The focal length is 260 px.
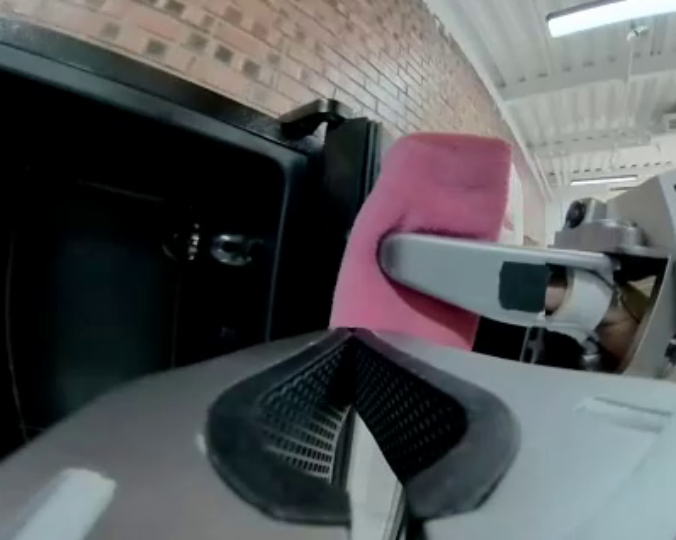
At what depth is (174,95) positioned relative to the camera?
0.12 meters

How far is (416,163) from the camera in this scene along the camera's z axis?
0.421 feet

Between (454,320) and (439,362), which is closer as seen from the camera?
(439,362)

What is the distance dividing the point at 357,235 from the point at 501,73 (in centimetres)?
289.0

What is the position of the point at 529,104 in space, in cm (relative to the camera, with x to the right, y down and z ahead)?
(220.8, -176.8, 202.4)

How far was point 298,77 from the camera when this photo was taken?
53.8cm

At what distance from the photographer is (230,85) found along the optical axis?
0.44m

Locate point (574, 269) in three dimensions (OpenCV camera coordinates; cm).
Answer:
(10.7, 0.6, 9.1)

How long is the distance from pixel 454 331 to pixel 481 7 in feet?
7.48

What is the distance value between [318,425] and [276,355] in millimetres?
34

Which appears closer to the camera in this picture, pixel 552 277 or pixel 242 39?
pixel 552 277

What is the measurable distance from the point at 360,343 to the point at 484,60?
8.794 ft

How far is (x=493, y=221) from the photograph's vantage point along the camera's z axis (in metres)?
0.12

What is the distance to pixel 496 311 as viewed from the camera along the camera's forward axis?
11.1 cm

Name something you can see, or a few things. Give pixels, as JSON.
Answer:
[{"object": "strip light", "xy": [627, 7]}]

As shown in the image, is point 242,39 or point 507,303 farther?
point 242,39

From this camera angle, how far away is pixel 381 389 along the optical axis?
9.5cm

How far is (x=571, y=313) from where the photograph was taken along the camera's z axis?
96mm
